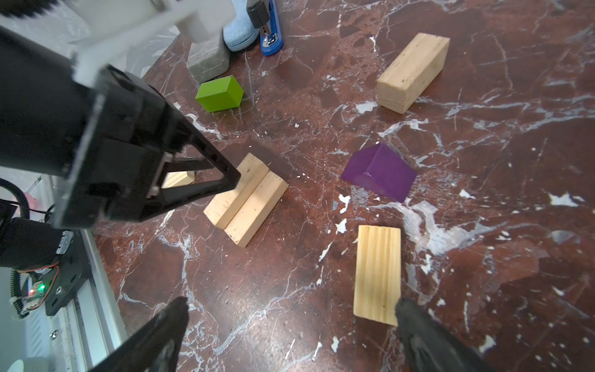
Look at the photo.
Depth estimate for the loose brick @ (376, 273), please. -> 5.9 inches
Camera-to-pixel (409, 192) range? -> 6.9 inches
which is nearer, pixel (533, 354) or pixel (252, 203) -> Pixel (533, 354)
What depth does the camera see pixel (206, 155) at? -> 5.7 inches
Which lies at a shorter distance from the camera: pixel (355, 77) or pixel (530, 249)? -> Pixel (530, 249)
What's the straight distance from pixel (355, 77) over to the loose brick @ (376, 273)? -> 8.0 inches
